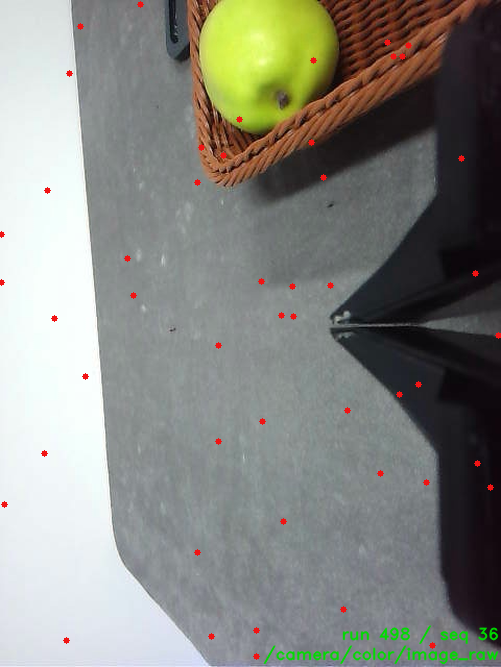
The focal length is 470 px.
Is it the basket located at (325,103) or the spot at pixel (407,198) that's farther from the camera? The spot at pixel (407,198)
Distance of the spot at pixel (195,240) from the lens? 18 in
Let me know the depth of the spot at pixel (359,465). 11 in
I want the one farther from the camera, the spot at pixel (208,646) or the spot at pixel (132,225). The spot at pixel (132,225)
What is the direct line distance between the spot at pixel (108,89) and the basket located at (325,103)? 20 in
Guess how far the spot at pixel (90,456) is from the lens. 28 in
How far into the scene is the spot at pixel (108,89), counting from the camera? 24 in
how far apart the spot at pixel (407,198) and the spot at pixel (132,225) 16 in
